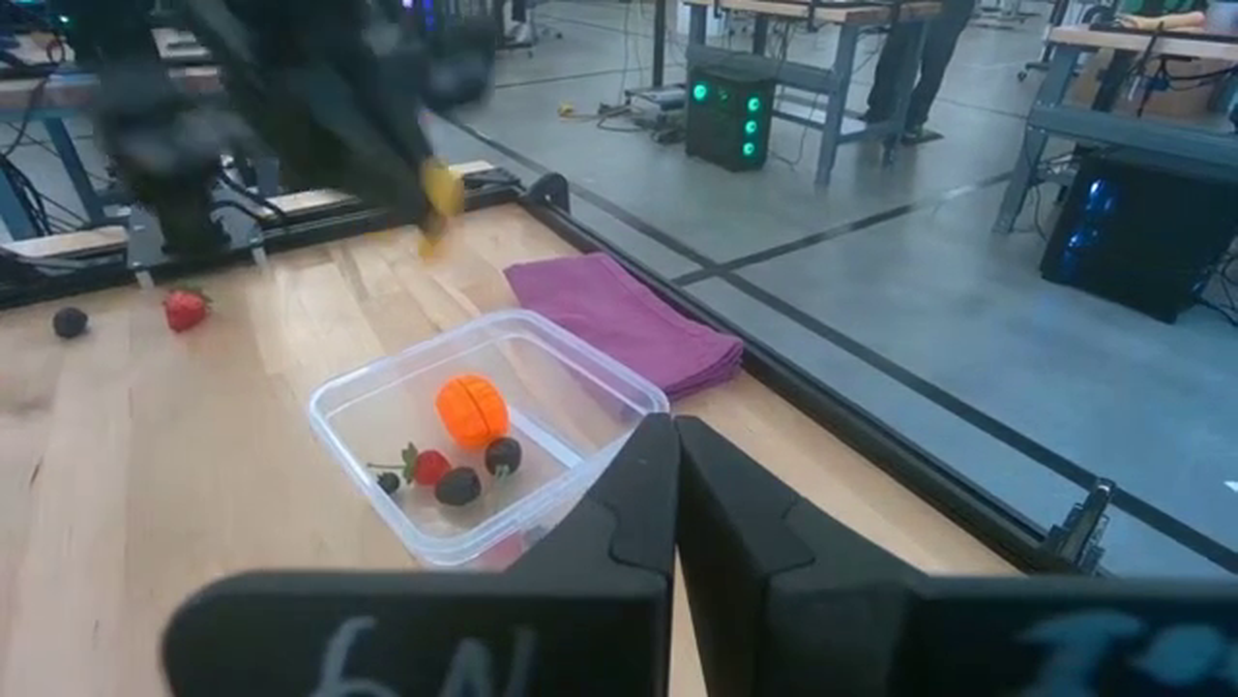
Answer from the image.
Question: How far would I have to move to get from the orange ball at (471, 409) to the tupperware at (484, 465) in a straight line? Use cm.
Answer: 3.9 centimetres.

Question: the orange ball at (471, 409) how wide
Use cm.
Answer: 4.0 centimetres.

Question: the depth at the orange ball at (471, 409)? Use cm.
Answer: 41.0 centimetres.

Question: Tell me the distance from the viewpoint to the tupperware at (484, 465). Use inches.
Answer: 16.4 inches.

